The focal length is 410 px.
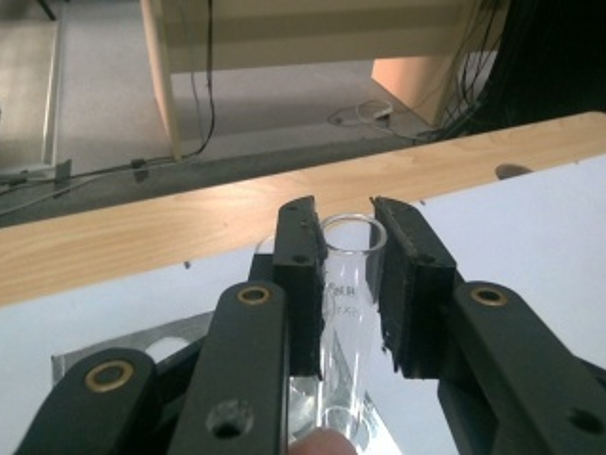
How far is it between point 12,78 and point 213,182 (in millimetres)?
1373

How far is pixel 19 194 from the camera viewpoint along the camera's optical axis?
136.2 centimetres

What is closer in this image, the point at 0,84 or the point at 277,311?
the point at 277,311

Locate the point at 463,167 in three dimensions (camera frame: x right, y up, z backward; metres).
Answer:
(0.171, 0.064, -0.438)

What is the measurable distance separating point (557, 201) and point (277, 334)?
38.6 cm

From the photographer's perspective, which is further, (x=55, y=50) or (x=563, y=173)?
(x=55, y=50)

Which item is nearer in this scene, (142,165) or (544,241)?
(544,241)

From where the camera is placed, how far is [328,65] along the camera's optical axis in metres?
2.376

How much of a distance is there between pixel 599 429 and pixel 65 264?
329mm

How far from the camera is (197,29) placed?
4.268 ft

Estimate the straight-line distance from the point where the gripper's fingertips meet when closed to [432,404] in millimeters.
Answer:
156

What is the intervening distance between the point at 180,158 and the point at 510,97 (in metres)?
1.188

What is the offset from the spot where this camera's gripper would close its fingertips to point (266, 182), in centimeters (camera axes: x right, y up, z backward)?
(-4.5, 4.4, -28.0)

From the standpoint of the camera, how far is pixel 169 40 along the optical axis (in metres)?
1.302

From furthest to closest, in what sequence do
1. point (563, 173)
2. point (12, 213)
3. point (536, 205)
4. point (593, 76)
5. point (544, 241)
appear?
1. point (12, 213)
2. point (593, 76)
3. point (563, 173)
4. point (536, 205)
5. point (544, 241)

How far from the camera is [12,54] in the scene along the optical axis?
2.239 metres

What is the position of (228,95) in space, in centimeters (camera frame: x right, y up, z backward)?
(-36.4, 64.1, -200.1)

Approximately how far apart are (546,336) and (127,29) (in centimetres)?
314.7

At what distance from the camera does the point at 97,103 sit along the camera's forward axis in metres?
1.887

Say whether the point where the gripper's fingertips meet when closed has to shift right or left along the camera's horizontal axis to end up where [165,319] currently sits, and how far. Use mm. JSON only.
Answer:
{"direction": "left", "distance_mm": 93}

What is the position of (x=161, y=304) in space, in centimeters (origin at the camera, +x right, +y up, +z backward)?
(-8.8, -4.8, -25.6)

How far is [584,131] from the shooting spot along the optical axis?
0.521 metres

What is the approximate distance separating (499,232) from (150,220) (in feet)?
0.939

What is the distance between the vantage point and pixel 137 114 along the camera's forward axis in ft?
6.009

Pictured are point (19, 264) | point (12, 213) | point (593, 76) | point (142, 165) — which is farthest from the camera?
point (142, 165)

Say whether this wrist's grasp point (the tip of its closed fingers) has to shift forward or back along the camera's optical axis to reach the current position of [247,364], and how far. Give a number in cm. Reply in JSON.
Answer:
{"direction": "back", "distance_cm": 5.3}

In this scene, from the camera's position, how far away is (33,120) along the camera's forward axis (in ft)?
5.696
